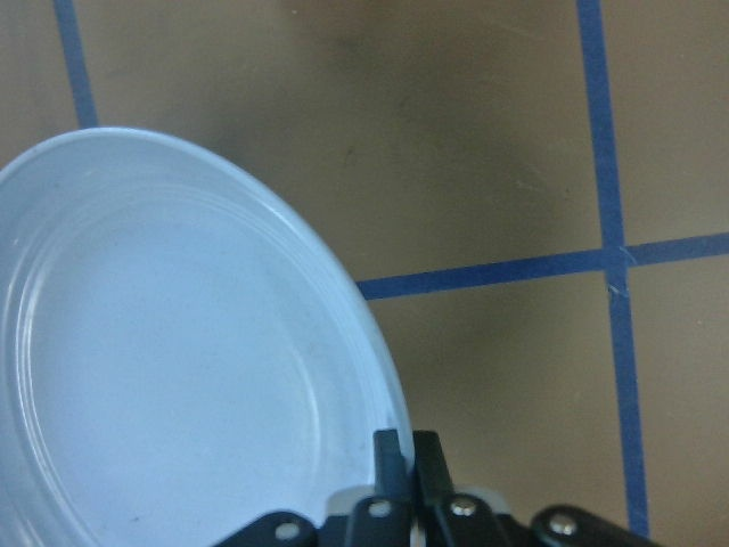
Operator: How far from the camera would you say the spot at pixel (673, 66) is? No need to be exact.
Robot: 23 centimetres
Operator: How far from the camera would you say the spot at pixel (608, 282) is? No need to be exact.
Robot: 25 centimetres
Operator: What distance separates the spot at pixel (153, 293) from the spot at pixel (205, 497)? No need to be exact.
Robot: 8 centimetres
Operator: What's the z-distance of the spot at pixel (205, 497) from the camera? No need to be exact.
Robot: 21 centimetres
